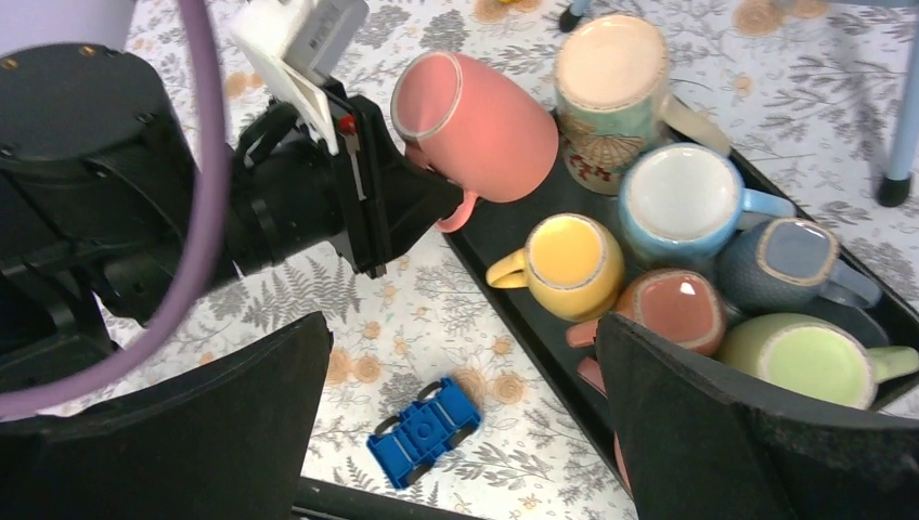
Would it be a mistake to describe the cream patterned mug at pixel (612, 65) as being to the left of the small blue plastic block at pixel (423, 431) in this photo?
(A) no
(B) yes
=> (B) yes
In standard pixel coordinates, does the cream patterned mug at pixel (612, 65) have a smaller x-coordinate than the small blue plastic block at pixel (423, 431)?
(A) no
(B) yes
=> (A) no
